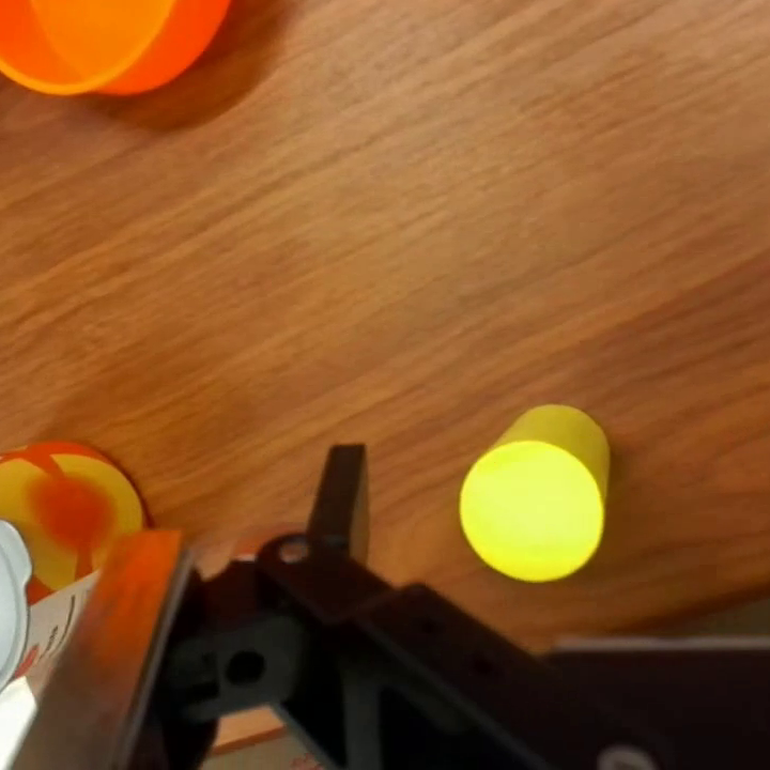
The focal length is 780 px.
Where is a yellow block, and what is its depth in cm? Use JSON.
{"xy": [535, 482], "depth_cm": 17.0}
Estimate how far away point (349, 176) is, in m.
0.229
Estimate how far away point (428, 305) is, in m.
0.228
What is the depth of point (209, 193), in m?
0.241
